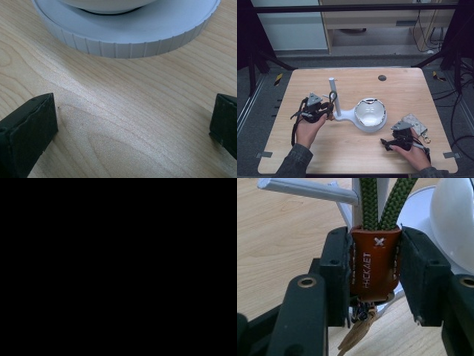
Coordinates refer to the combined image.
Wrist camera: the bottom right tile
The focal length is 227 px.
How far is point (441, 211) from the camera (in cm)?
21.1
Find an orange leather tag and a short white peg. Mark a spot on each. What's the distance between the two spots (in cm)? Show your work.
Orange leather tag: at (374, 262), depth ≈ 9.5 cm
Short white peg: at (308, 188), depth ≈ 9.2 cm
Offset in the image plane ≈ 4.0 cm
Depth offset = 9.5 − 9.2 = 0.3 cm
Total distance = √(offset in the image plane² + depth offset²) = √(4.0² + 0.3²) = 4.0 cm
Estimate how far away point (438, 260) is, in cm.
7.6
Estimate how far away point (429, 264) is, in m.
0.074
